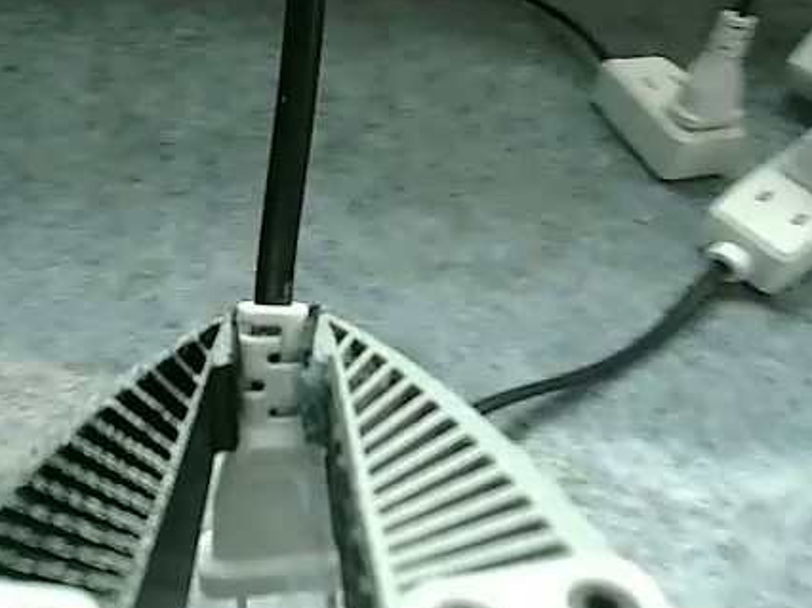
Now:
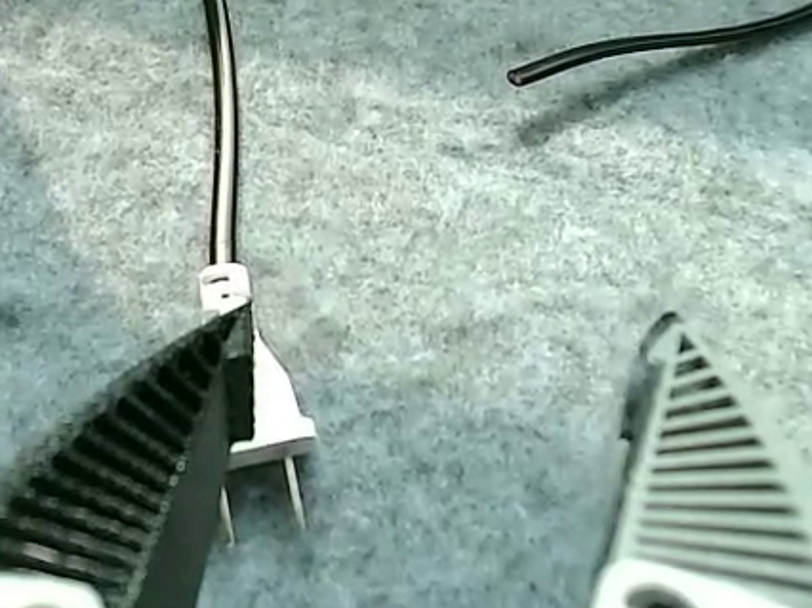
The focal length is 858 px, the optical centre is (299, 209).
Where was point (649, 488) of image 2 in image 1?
on the gripper
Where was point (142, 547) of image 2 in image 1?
on the gripper
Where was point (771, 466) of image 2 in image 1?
on the gripper
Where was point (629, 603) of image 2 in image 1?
on the gripper
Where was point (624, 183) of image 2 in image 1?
hidden
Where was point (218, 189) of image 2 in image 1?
hidden
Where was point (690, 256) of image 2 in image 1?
hidden
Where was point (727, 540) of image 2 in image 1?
on the gripper
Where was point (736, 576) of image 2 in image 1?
on the gripper
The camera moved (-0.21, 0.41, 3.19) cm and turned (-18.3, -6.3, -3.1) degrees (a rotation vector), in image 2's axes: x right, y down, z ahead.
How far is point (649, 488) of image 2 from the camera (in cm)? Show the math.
Same point in image 1: it moves with the camera, so can't triangulate
Depth by eye ≈ 9.0 cm
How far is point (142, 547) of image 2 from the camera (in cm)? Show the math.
Same point in image 1: it moves with the camera, so can't triangulate
Depth by eye ≈ 8.6 cm
